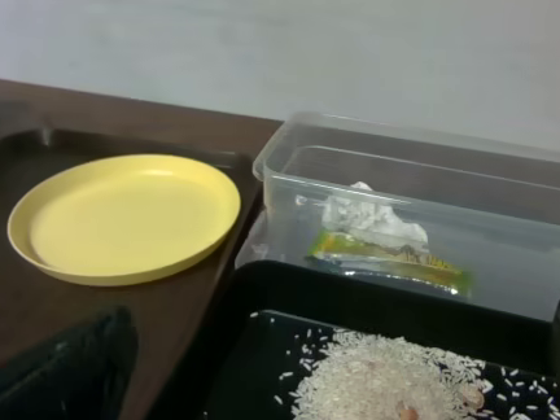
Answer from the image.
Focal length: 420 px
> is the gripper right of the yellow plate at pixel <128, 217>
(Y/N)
Y.
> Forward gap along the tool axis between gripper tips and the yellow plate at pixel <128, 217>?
26.0 centimeters.
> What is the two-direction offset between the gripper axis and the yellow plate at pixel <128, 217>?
Left: 18.8 centimeters and down: 11.3 centimeters.
